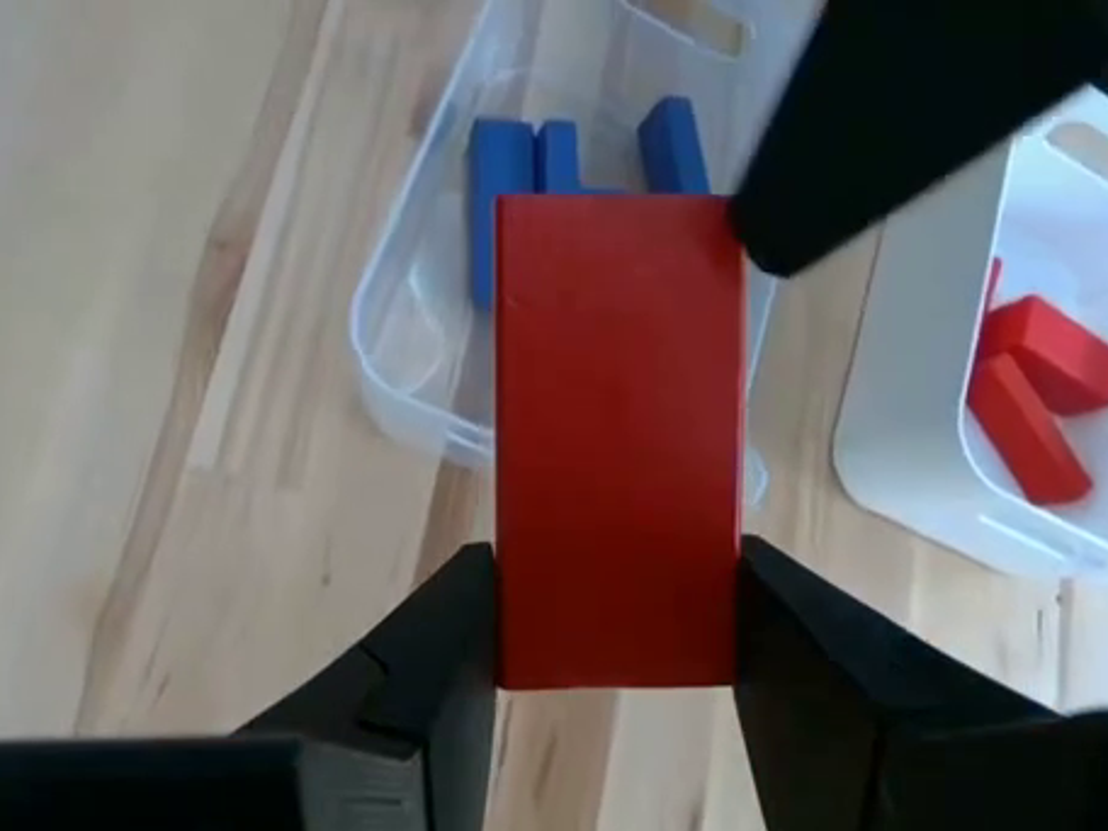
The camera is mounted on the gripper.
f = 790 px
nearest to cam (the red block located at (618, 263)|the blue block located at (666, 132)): red block
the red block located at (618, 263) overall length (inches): 2.3
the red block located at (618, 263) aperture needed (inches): 1.1
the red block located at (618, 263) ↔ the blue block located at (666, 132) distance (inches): 10.6
